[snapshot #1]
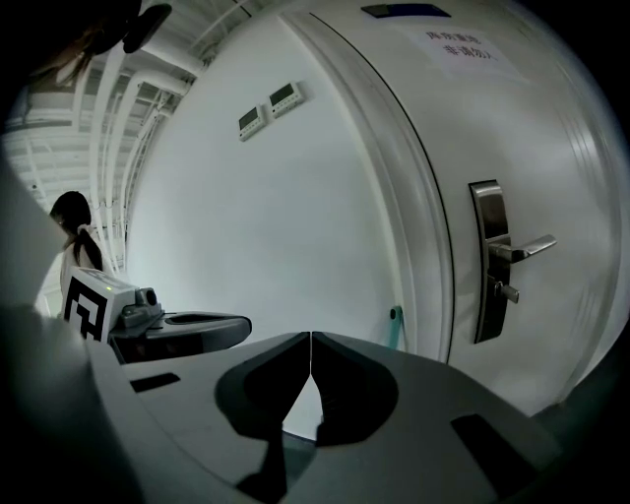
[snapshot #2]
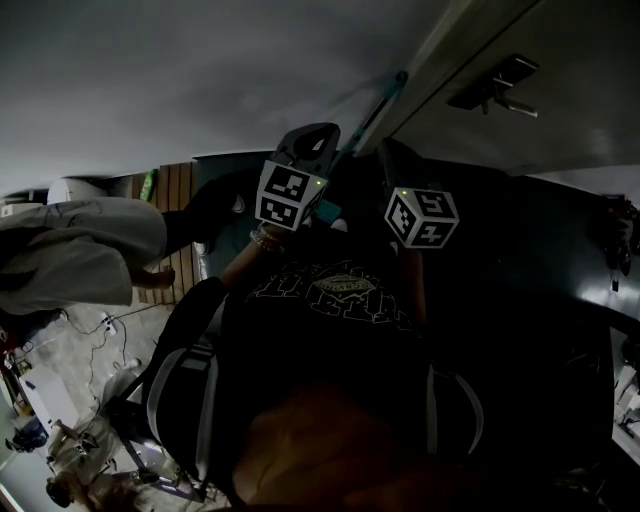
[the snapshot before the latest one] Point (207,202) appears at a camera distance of 41.4 cm.
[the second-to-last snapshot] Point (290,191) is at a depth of 30.6 cm.
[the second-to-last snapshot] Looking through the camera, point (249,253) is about 37.1 cm away.
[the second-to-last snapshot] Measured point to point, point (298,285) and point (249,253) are 15.8 cm apart.
